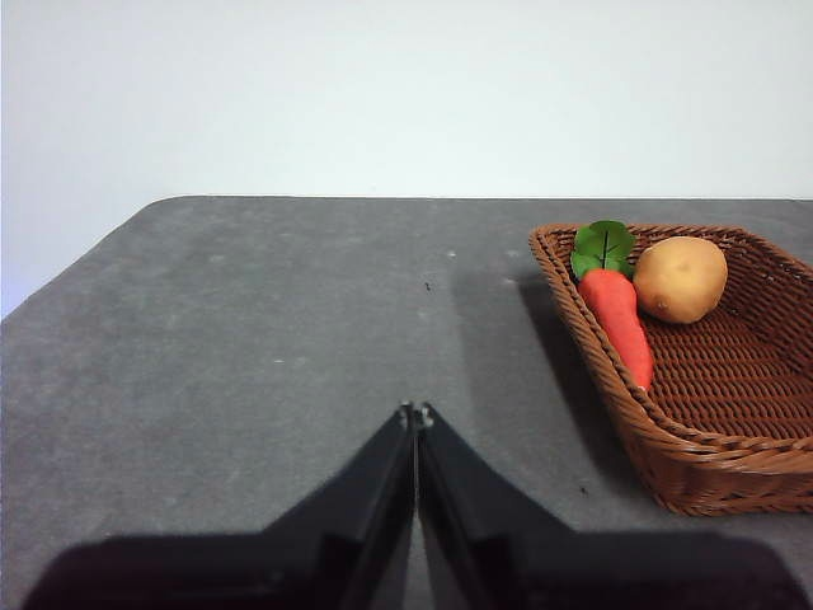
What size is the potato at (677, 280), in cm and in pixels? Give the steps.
Physical size ~ 6.4 cm
Opposite edges: (634, 280), (725, 280)
Size in the image = 725 - 634 = 91 px
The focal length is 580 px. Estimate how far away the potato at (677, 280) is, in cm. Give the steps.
Depth = focal length * physical size / size in the image = 580 * 6.4 / 91 = 40.8 cm
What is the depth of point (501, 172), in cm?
74.8
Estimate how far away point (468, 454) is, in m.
0.104
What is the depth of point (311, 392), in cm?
37.4
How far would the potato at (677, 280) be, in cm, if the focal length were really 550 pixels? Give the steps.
Depth = focal length * physical size / size in the image = 550 * 6.4 / 91 = 38.7 cm
